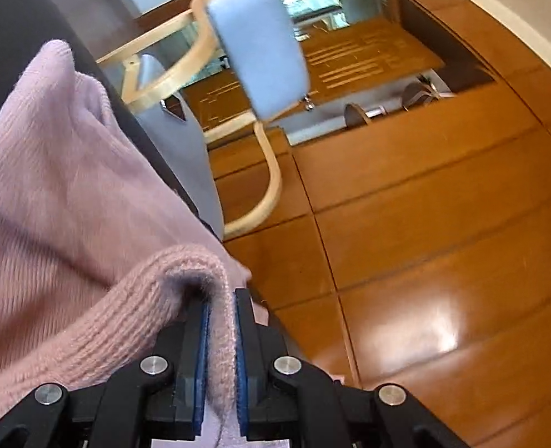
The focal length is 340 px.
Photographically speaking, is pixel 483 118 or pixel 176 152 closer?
pixel 176 152

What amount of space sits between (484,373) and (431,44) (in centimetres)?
217.2

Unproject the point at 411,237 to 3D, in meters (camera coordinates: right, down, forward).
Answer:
(0.568, 0.059, 1.342)

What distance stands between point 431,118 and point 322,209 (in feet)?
2.523

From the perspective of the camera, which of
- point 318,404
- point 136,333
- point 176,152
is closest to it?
point 318,404

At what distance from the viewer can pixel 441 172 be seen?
1429 millimetres

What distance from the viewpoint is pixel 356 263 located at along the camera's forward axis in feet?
4.447

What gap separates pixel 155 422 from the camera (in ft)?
0.214

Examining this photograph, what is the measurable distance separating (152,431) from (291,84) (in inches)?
44.39

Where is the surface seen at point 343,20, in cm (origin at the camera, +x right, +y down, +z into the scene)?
(65.9, -173.7, 255.8)

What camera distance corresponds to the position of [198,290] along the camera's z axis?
11.4cm

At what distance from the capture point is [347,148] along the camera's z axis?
1622 mm

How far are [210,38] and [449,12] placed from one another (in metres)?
2.235

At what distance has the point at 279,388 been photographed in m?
0.078

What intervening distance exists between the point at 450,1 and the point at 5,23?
283.6cm

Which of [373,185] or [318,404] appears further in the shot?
[373,185]

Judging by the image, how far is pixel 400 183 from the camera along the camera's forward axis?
1463 millimetres

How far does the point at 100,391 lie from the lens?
6.7cm

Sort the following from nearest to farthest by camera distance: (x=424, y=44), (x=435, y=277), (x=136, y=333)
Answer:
(x=136, y=333), (x=435, y=277), (x=424, y=44)

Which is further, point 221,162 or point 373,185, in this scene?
point 221,162

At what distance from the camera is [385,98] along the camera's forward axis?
220.4 cm

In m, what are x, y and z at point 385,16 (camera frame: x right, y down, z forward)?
(1.012, -1.714, 2.412)

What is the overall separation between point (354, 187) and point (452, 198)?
46.0 centimetres
